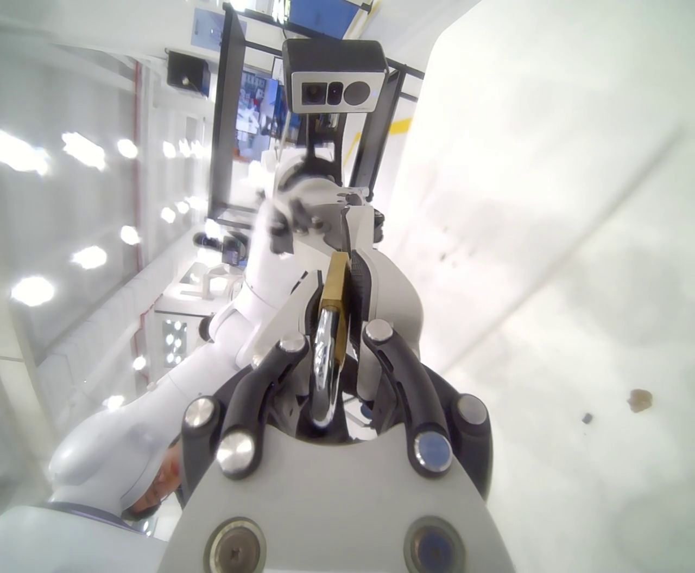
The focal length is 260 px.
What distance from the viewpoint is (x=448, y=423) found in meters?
0.07

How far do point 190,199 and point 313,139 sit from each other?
18.892ft

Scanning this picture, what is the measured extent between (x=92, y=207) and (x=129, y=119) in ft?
4.48

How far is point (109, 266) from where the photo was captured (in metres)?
3.78

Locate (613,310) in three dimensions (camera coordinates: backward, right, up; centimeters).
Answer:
(-15.3, 17.5, -2.2)

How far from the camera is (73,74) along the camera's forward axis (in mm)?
2583

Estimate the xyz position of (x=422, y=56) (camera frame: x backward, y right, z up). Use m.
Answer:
(-1.778, 0.595, 1.565)

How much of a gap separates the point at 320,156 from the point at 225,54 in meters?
0.91

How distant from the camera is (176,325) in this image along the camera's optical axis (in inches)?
192.28

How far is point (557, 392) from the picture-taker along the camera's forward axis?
179 mm

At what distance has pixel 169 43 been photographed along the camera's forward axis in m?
2.62

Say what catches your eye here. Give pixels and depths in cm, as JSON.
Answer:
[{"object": "small brass padlock", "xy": [332, 292], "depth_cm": 10.3}]

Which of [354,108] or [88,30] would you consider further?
[88,30]

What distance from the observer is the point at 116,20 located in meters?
2.40

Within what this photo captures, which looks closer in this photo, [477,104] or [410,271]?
[477,104]

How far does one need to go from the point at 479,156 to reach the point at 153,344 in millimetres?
6004

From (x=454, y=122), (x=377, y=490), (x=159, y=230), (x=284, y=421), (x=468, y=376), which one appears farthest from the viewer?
(x=159, y=230)

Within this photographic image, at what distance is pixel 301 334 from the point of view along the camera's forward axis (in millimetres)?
87
